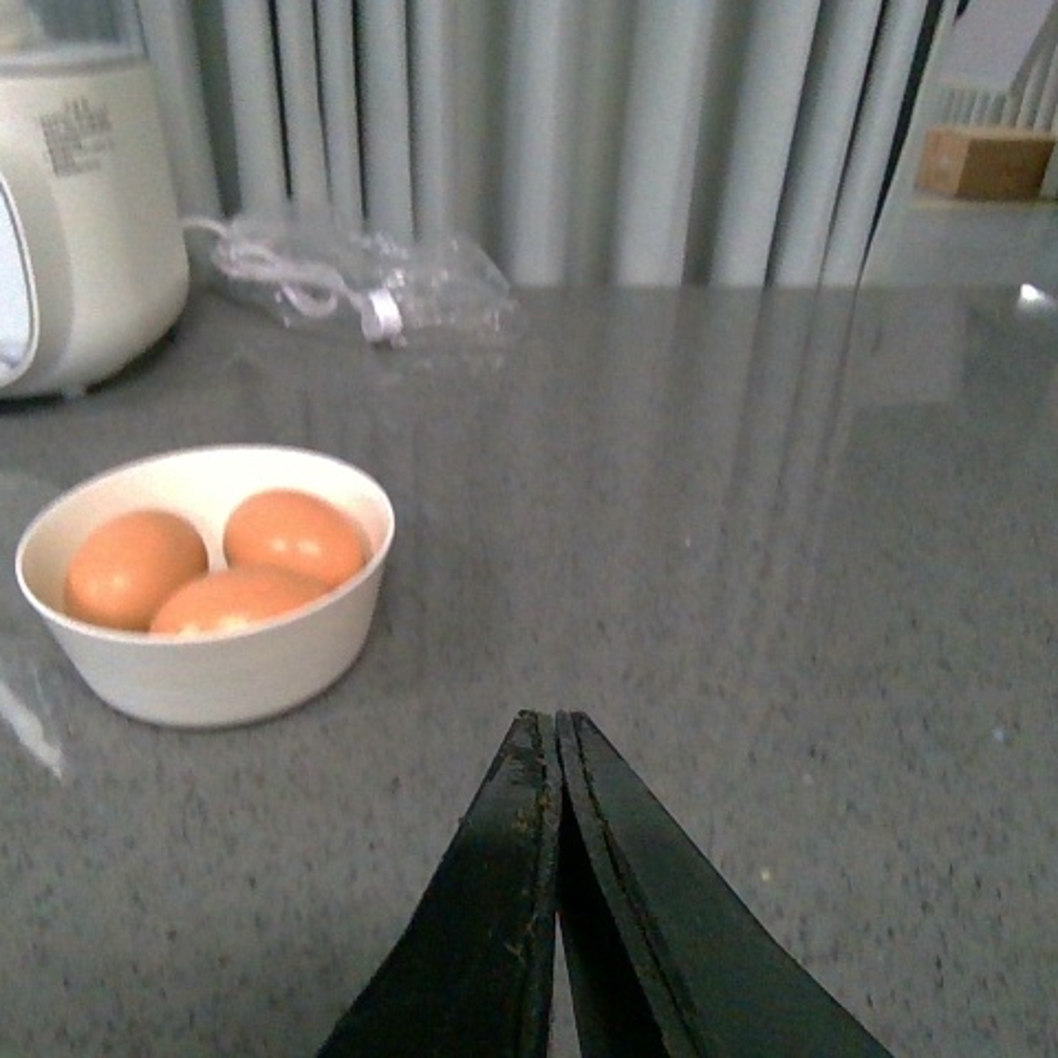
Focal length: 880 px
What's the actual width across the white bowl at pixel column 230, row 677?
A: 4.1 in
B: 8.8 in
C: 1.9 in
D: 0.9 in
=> A
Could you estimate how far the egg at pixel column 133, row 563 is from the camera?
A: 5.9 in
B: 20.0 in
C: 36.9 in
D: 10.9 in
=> D
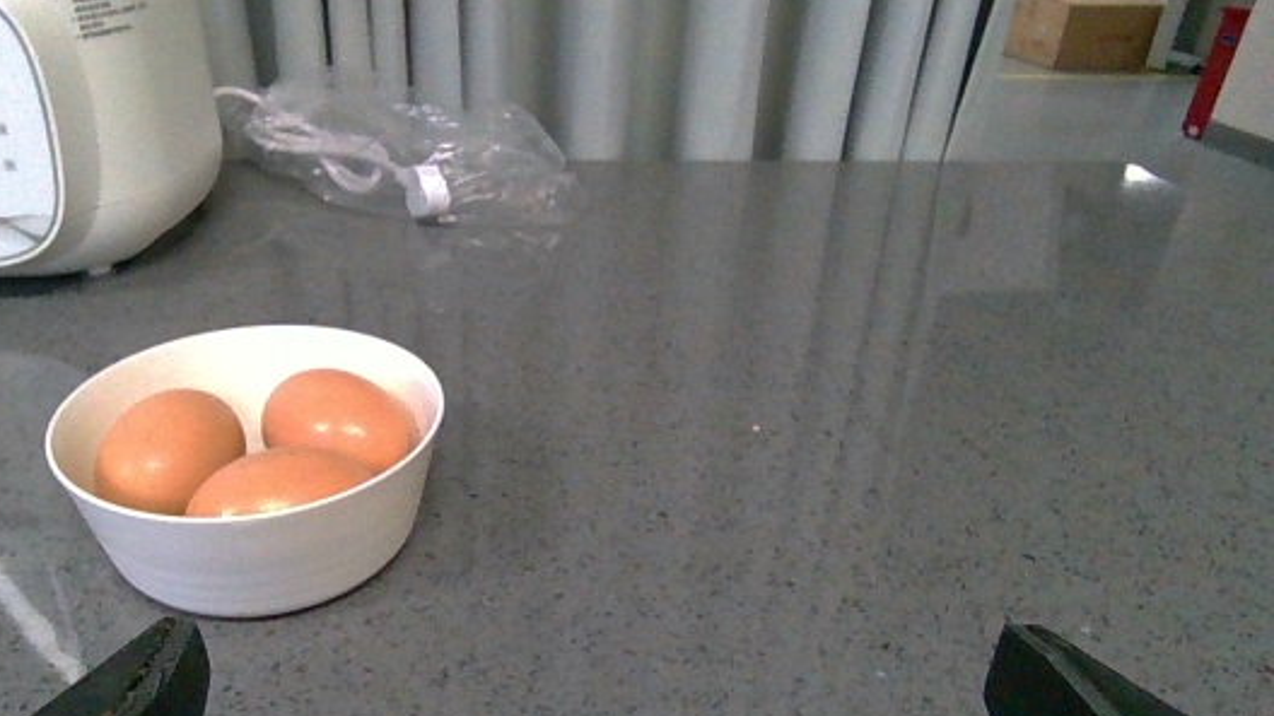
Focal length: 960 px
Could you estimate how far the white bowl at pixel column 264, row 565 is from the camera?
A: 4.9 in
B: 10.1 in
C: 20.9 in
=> B
